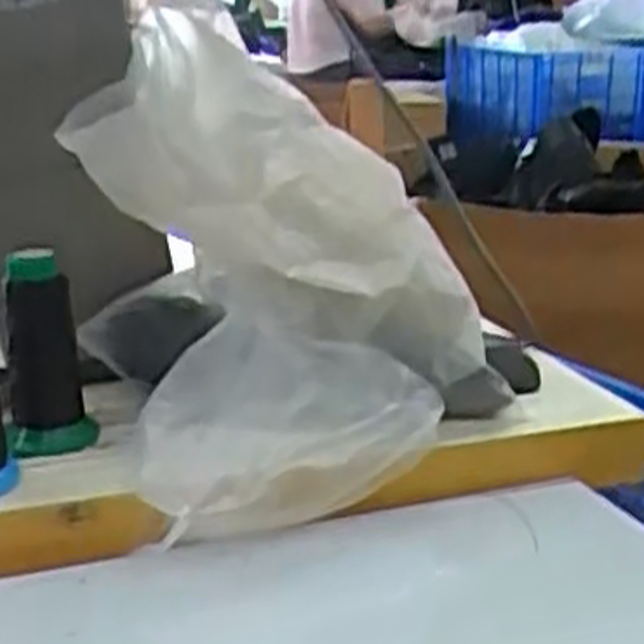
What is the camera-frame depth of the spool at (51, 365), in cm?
74.2
